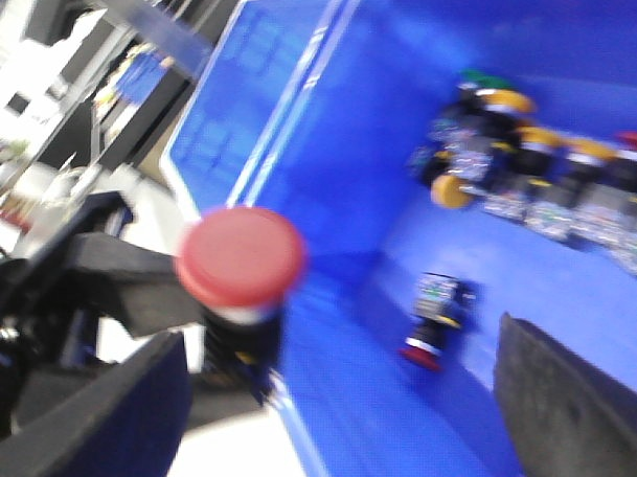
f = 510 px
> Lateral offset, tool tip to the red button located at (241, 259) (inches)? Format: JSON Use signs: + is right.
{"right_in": -1.1}
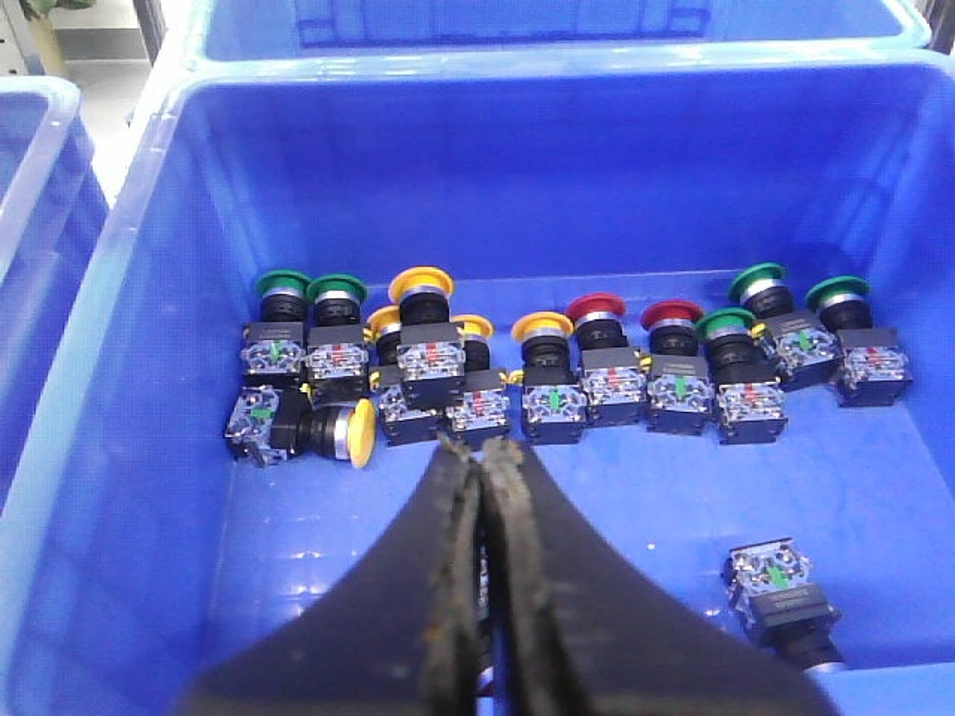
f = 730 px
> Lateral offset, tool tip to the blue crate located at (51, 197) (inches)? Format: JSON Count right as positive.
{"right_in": -7.5}
